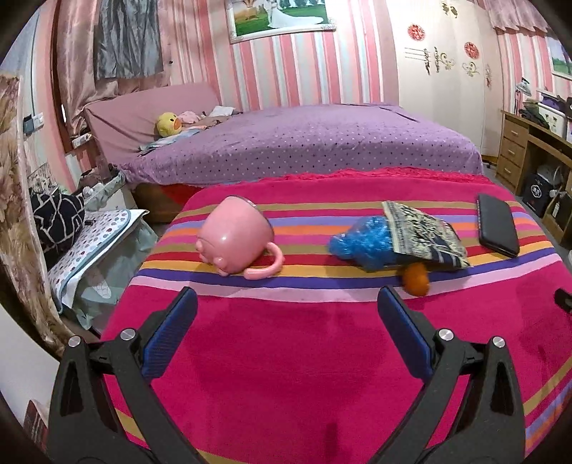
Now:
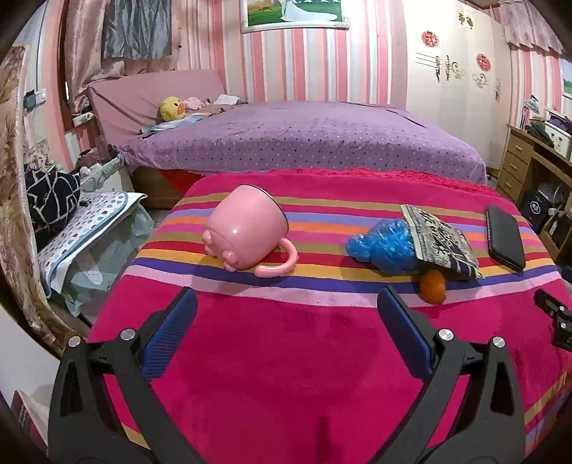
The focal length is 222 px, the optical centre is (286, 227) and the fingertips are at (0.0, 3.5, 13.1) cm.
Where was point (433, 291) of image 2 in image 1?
[415, 283]
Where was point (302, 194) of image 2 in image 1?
[289, 199]
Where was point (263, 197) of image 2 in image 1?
[247, 207]
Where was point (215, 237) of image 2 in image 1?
[206, 245]
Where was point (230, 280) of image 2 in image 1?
[223, 284]
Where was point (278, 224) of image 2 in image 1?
[263, 230]
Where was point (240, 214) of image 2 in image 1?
[228, 223]
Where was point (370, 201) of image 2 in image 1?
[354, 201]
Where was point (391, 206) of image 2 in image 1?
[374, 203]
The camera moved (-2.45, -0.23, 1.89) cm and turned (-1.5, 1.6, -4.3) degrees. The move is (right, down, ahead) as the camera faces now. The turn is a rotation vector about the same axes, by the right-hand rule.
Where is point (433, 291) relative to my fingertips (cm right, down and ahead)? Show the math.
Match in image 1: (415, 283)
Lens distortion: too large to triangulate
Estimated depth ≈ 17.4 cm
Right of the camera ≈ 14.4 cm
Down from the camera ≈ 6.3 cm
From the fingertips = (right, down, depth) - fingertips = (14.4, 6.3, 17.4) - (0.0, 3.5, 13.1) = (14.4, 2.8, 4.3) cm
Would closing now pinch that exact spot? no
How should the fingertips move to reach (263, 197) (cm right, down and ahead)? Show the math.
Match in image 1: (247, 207)
Lens distortion: small
Without the rotation = (247, 207) rotated by (1.5, -1.6, 4.3) degrees = (242, 198)
Disparity in x = 242 - 263 = -21 px
Pixels from centre = 242 - 286 = -44 px
Depth = (focal length · move right - pixels from centre · move ahead) / disparity = (222 · (-2.45) - (-44) · 1.89) / (-21) = (-543.9 - (-83.16)) / (-21) = -460.74 / (-21) = 21.9 cm
Right of the camera = (x - centre x) · depth / focal length = (263 - 286) · 21.9 / 222 = -2.3 cm
Down from the camera = (y - centre y) · depth / focal length = (197 - 227) · 21.9 / 222 = -3.0 cm
From the fingertips = (right, down, depth) - fingertips = (-2.3, -3.0, 21.9) - (0.0, 3.5, 13.1) = (-2.3, -6.5, 8.8) cm
Would closing now pinch that exact spot? no
